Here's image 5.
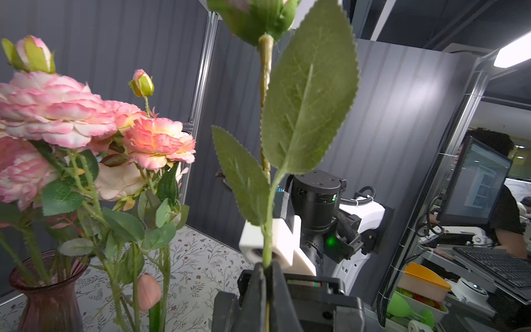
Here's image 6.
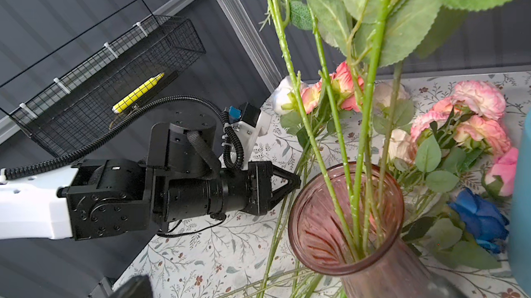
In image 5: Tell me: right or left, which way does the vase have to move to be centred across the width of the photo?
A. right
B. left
A
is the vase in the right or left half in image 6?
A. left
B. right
B
